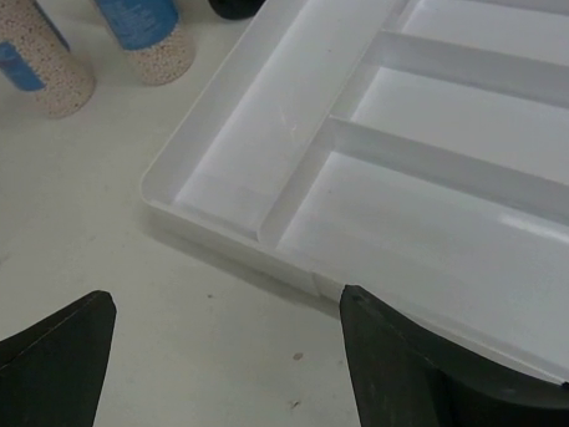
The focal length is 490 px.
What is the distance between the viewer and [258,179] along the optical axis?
0.35 m

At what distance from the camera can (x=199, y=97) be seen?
0.34 meters

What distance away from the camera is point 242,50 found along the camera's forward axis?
0.37 m

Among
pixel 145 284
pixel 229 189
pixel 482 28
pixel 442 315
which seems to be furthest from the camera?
pixel 482 28

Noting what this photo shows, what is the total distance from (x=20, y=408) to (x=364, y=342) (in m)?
0.08

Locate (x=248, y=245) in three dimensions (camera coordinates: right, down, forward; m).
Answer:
(-0.021, 0.019, 0.286)

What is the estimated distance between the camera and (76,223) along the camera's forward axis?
14.51 inches

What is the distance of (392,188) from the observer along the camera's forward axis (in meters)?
0.33

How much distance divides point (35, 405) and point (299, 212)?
0.25 meters

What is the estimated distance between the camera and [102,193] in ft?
1.24

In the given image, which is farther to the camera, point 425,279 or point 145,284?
point 145,284

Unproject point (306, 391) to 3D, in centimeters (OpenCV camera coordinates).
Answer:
(1.3, 10.1, 27.5)

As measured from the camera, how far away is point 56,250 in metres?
0.36

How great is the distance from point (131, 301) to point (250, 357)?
0.10 meters

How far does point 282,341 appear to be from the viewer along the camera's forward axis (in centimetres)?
29.2

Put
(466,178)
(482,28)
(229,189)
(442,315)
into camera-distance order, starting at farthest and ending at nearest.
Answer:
1. (482,28)
2. (229,189)
3. (466,178)
4. (442,315)

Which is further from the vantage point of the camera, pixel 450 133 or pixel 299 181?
pixel 450 133

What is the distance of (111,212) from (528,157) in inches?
11.41

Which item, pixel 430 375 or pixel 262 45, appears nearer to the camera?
pixel 430 375

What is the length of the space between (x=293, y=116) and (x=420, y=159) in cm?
10.4

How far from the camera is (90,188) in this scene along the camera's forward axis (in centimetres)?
38.3

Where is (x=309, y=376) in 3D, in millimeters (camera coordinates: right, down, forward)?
(14, 93, 279)

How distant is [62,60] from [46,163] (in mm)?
88
